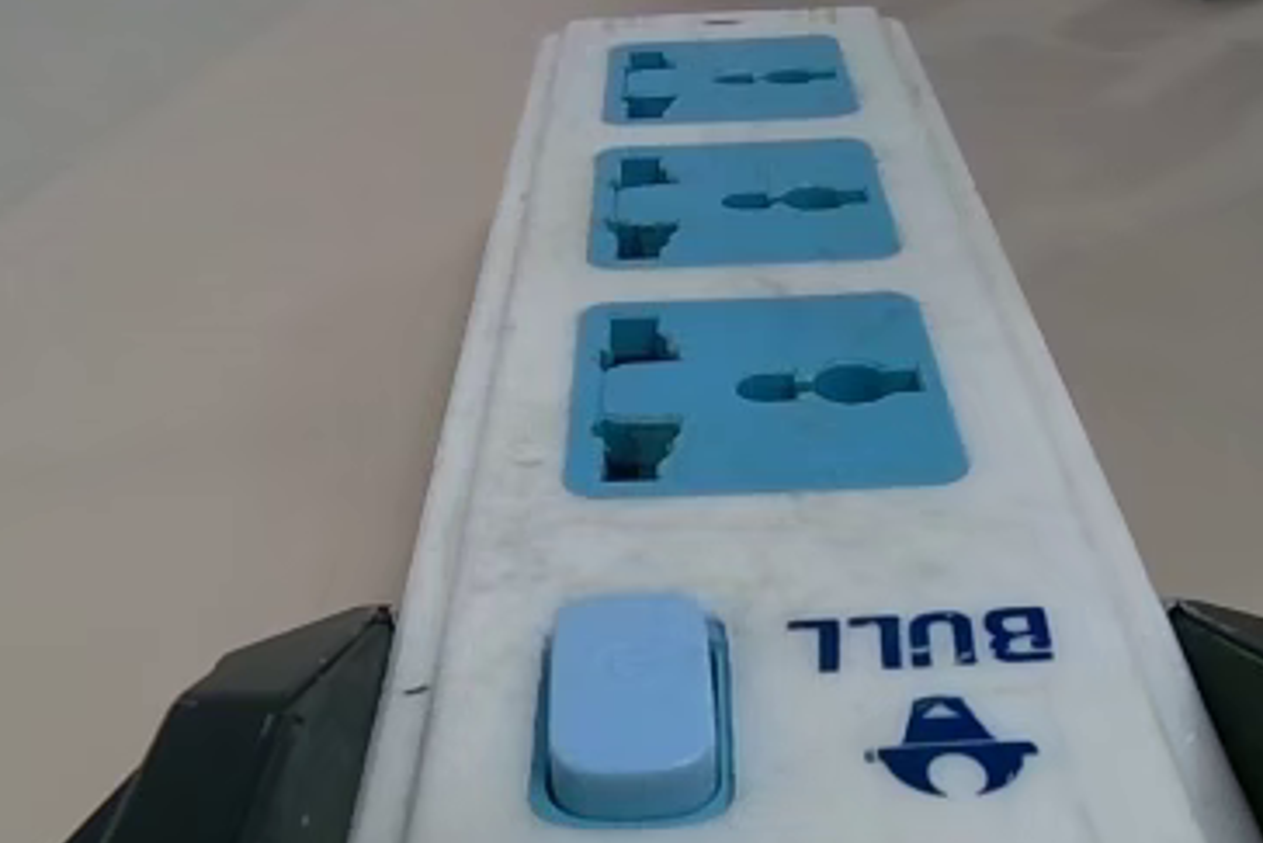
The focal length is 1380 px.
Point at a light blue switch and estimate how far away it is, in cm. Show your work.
Position in the image: (629, 709)
Edges: (539, 709), (726, 709)
Apparent span = 726 - 539 = 187 px
Actual span ~ 1.2 cm
Depth = focal length * actual span / apparent span = 1380 * 1.2 / 187 = 8.9 cm
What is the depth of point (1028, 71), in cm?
27.4
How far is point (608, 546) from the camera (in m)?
0.105
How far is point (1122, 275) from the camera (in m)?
0.207
